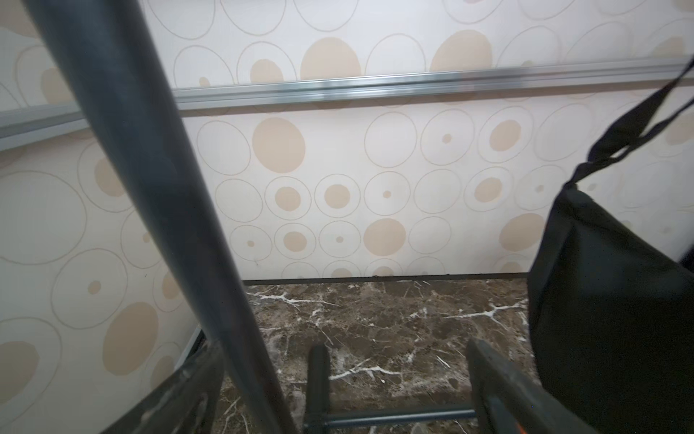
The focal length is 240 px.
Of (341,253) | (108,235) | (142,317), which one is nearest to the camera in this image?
(108,235)

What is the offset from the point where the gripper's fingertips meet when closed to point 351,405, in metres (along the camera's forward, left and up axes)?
(0.305, -0.012, -0.241)

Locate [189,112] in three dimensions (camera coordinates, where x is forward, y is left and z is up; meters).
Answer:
(0.445, 0.284, 0.179)

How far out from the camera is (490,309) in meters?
0.533

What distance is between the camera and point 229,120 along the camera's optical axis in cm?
45.5

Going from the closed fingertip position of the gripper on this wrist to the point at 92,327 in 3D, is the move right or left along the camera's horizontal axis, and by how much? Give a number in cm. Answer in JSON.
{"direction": "left", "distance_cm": 36.0}

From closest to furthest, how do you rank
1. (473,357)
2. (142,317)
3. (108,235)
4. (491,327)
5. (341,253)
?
(473,357)
(108,235)
(142,317)
(491,327)
(341,253)

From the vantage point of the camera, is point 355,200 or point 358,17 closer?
point 358,17

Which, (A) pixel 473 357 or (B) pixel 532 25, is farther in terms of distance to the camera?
(B) pixel 532 25

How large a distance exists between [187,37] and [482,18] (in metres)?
0.469

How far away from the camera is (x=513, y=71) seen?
0.397 metres

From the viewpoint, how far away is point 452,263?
25.30 inches

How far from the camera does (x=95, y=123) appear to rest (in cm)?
6.8

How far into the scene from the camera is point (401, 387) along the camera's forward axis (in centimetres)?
41.9

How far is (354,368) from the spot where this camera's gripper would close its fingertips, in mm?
411

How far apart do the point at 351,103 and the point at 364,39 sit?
93 mm

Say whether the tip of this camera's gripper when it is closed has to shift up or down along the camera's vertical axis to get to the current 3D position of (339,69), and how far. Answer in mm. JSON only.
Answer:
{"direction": "up", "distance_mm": 285}

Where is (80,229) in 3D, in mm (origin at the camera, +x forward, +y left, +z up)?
(336, 366, -17)

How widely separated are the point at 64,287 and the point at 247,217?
302 mm

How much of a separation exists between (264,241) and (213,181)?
17.2 centimetres

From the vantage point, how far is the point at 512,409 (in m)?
0.071

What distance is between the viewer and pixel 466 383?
41.9cm

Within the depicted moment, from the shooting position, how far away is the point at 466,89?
406 millimetres

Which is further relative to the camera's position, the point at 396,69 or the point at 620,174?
the point at 620,174

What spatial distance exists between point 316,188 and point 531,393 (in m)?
0.491

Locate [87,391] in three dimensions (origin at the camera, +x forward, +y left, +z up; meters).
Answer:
(0.336, 0.357, -0.228)

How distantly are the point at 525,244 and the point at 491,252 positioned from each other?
8.2 cm
